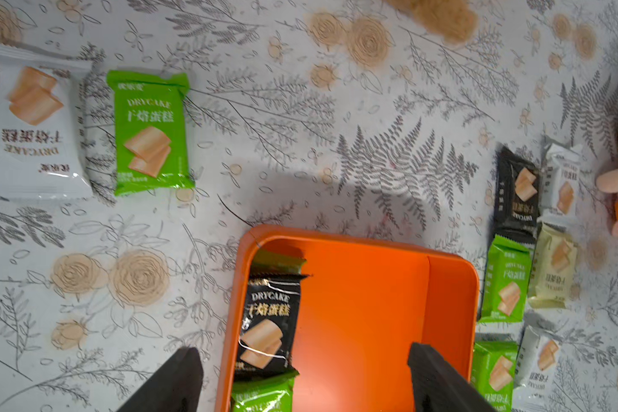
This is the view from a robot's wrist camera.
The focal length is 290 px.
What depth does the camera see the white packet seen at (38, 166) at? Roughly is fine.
0.18 metres
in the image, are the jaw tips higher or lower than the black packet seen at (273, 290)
Lower
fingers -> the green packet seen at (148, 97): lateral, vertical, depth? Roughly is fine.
0.11 metres to the left; 0.05 metres up; 0.15 metres forward
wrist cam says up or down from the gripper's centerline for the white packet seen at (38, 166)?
Up
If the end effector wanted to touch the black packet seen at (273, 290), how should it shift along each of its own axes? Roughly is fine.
0.02 metres to the left; 0.06 metres down; 0.09 metres forward
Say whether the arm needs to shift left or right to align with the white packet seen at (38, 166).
Left
